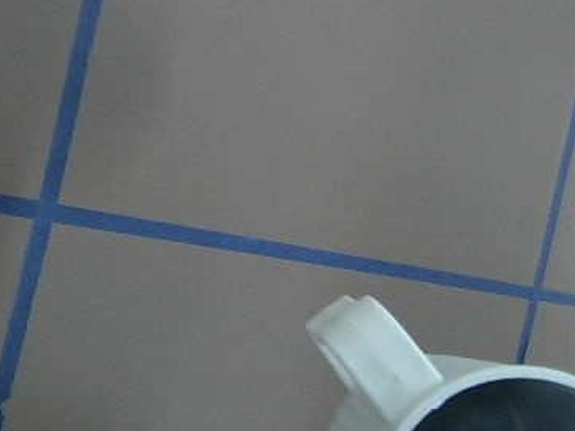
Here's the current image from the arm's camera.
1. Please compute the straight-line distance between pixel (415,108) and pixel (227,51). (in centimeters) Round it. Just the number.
15
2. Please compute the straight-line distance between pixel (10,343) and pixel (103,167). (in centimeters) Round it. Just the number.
10
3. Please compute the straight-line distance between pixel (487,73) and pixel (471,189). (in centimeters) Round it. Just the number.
8
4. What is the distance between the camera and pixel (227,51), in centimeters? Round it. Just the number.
42
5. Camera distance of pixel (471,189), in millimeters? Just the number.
539
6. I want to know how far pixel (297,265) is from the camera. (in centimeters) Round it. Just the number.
47
